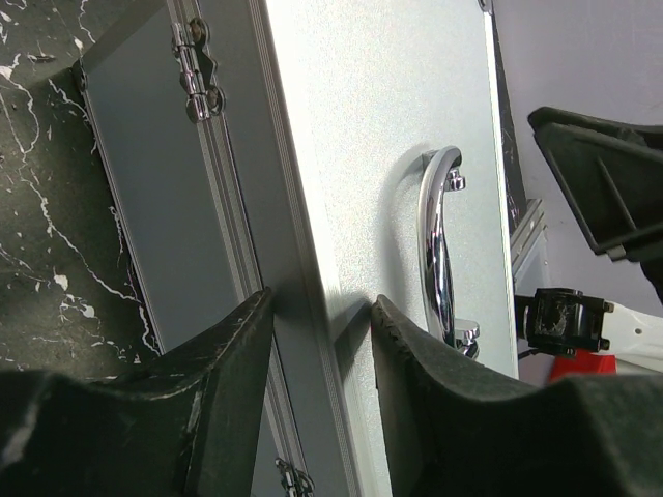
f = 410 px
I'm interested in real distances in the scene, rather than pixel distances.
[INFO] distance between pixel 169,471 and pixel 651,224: 27.7cm
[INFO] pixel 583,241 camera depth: 75.6cm
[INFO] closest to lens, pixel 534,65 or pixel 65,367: pixel 65,367
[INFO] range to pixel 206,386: 7.0cm
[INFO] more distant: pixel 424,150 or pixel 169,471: pixel 424,150
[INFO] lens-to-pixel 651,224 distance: 23.1cm
